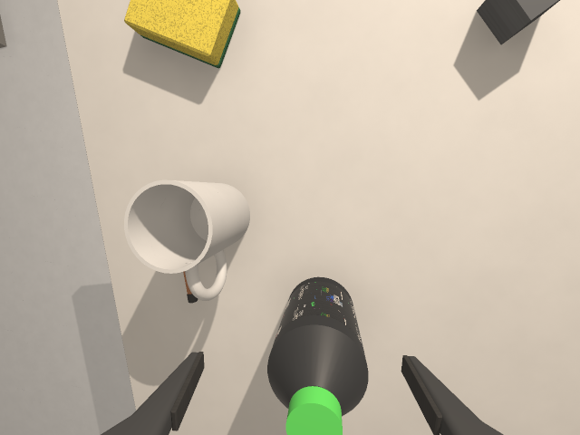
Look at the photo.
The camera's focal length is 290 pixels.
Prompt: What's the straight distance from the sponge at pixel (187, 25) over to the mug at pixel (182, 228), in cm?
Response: around 19.0 centimeters

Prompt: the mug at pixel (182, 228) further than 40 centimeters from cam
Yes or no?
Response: no

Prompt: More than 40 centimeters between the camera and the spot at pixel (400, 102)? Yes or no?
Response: no

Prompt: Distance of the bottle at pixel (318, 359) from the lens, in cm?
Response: around 17.7 centimeters

